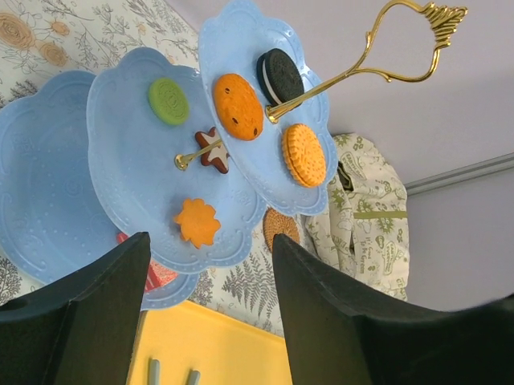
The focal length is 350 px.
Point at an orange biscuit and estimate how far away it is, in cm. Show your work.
Location: (237, 104)
Opposite edges: (221, 76), (254, 138)
Span in the image = √((254 − 221)² + (138 − 76)²) = 70 px
Real span ≈ 4.3 cm
Distance = focal length × real span ÷ span in the image = 350 × 4.3 ÷ 70 = 21.5 cm
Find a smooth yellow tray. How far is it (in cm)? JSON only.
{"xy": [190, 337], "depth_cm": 38.6}
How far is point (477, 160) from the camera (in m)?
0.828
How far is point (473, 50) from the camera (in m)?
0.587
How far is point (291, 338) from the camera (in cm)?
11.1
